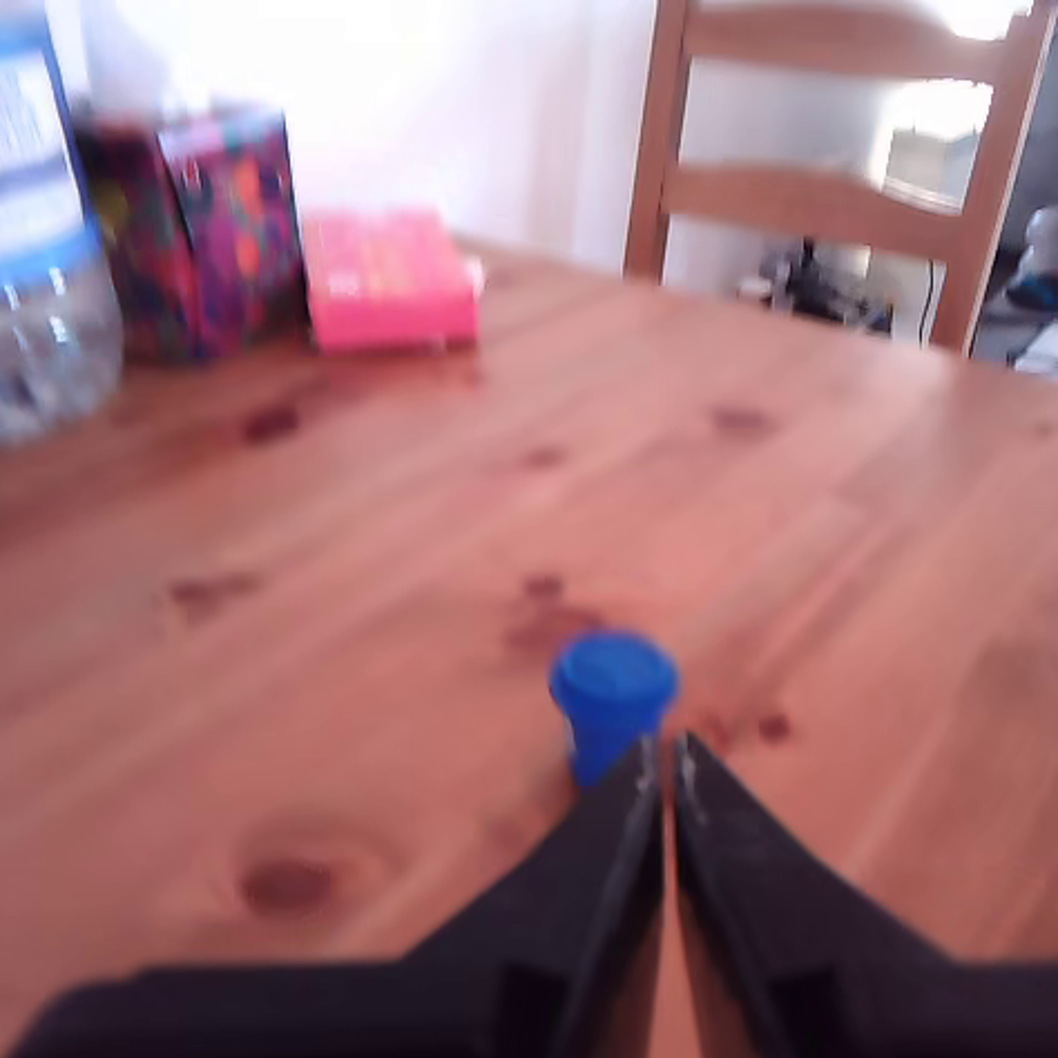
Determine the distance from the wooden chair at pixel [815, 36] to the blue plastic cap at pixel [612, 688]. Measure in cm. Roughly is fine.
75
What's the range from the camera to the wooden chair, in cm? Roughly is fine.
84
